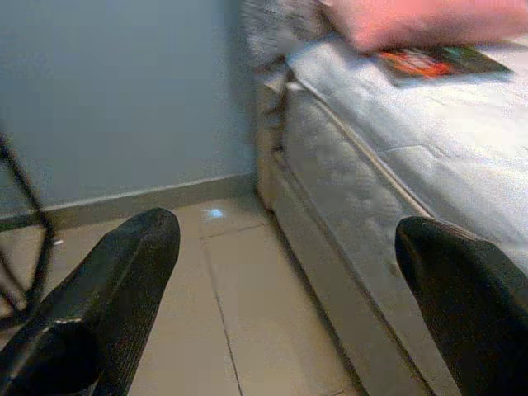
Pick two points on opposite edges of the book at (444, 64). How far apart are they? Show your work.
Physical size: about 18.6 cm
Edges: (383, 68), (495, 61)
Apparent size = sqrt((495 - 383)^2 + (68 - 61)^2) = 112 px
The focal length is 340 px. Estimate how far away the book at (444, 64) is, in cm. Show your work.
Depth = focal length * physical size / apparent size = 340 * 18.6 / 112 = 56.5 cm
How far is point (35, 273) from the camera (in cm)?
89.6
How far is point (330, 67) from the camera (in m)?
0.647
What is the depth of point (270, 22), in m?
0.725
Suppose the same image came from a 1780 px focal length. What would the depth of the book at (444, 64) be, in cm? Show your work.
Depth = focal length * physical size / apparent size = 1780 * 18.6 / 112 = 295.6 cm
